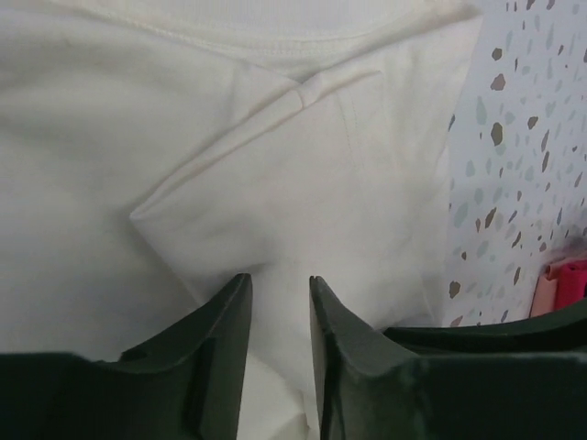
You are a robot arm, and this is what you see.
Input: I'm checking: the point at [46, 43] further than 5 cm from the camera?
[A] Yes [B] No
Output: [A]
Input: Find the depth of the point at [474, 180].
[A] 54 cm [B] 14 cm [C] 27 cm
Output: [C]
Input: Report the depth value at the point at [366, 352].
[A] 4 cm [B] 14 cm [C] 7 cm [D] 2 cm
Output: [C]
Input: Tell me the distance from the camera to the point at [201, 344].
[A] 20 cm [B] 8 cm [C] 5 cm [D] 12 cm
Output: [B]
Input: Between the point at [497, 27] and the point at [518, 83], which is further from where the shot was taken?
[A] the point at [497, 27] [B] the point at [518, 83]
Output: [B]
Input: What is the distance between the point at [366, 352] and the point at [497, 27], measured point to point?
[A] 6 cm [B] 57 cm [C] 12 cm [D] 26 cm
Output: [D]
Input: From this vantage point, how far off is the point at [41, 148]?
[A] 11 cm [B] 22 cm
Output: [A]
